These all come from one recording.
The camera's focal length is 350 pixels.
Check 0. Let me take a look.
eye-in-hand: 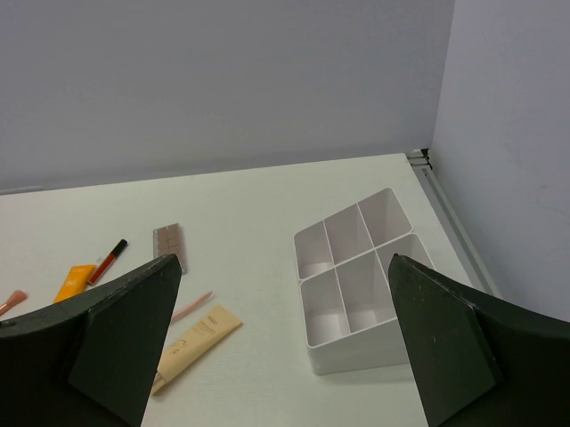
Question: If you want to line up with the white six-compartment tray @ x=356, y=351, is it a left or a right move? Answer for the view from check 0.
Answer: Right.

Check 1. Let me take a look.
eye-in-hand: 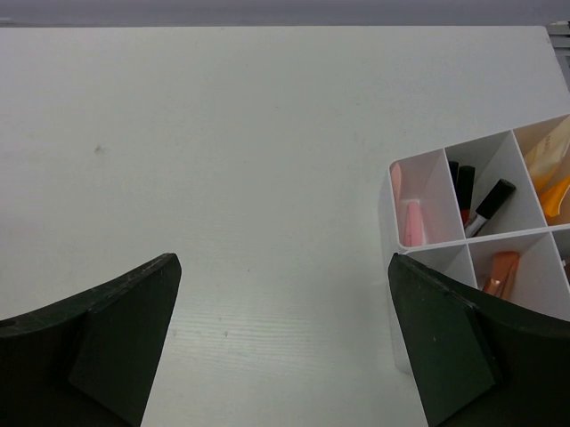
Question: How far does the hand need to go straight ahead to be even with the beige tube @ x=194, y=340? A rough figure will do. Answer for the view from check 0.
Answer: Roughly 9 centimeters.

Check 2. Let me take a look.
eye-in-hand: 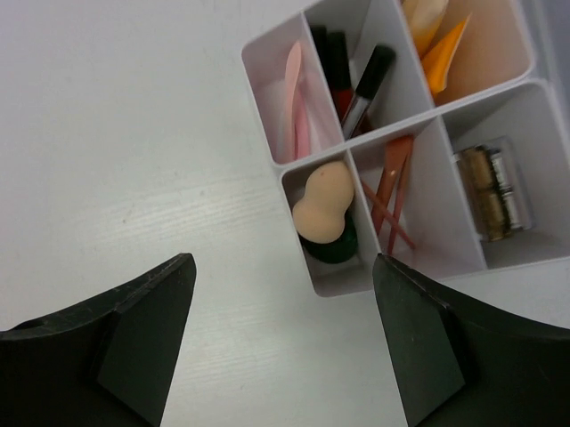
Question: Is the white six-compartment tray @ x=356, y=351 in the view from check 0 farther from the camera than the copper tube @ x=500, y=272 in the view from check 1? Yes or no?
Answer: Yes.

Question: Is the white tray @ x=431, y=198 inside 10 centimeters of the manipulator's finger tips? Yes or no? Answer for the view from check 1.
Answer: No.

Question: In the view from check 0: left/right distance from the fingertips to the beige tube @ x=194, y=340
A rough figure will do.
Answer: Left by 12 centimeters.

